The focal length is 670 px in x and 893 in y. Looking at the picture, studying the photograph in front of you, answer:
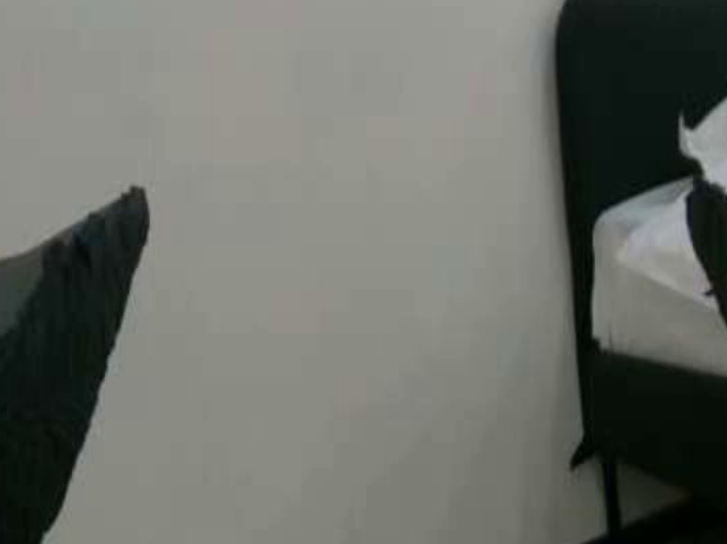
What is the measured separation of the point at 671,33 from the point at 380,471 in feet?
2.456

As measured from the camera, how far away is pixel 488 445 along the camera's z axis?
43.33 inches

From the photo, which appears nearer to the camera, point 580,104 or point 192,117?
point 192,117

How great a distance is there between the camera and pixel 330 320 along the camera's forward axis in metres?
0.995

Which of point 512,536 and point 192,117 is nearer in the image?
point 192,117

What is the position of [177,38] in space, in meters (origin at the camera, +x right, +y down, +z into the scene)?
(-0.254, -0.240, 0.895)

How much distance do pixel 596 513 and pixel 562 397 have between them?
0.172 metres

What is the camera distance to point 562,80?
3.624ft

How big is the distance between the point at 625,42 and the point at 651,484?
0.590m

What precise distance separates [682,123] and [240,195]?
2.530 ft

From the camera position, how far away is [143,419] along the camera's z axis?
90.6 centimetres

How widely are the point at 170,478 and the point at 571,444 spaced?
26.16 inches

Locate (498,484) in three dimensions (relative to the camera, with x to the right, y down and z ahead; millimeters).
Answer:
(223, 262, 1109)

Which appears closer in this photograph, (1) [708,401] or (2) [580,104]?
(1) [708,401]

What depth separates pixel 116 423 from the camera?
894 mm

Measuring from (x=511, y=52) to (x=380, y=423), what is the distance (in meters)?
0.499

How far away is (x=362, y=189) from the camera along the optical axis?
1004 mm

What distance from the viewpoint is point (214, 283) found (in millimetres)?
933

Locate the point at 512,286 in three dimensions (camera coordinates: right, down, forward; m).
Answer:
(0.248, 0.017, 1.106)

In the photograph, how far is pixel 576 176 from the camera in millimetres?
1117

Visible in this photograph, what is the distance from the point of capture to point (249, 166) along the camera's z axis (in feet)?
3.090
